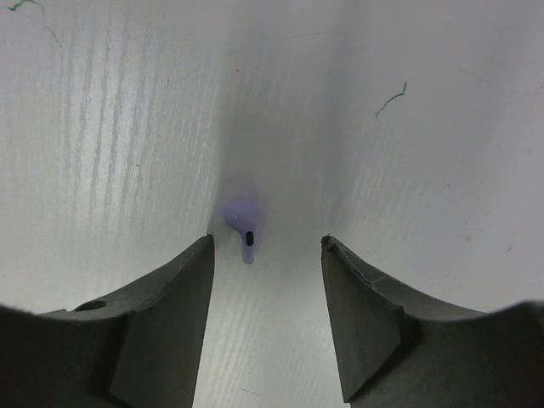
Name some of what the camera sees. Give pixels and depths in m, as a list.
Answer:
- pale purple earbud (245, 228): 0.151 m
- counter (408, 170): 0.147 m

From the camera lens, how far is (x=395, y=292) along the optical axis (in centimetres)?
8.4

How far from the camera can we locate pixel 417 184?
15.1 centimetres

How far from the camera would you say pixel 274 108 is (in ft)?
0.428

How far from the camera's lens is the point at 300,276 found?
16.5 centimetres

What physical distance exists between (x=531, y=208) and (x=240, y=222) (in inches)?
5.66

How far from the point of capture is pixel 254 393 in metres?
0.198

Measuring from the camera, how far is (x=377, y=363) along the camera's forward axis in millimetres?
72

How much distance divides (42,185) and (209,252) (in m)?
0.074

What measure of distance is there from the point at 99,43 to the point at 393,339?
0.128 metres

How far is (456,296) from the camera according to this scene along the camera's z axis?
0.182 metres

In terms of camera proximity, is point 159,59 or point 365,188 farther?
point 365,188

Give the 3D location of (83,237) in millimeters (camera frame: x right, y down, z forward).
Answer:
(-83, 14, 145)

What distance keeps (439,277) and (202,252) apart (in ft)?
0.421

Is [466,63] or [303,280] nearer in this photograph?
[466,63]

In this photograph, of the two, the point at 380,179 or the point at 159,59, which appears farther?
the point at 380,179

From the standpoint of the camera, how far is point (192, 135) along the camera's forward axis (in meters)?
0.131

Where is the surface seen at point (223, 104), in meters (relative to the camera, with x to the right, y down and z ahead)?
(-0.018, -0.039, 0.128)
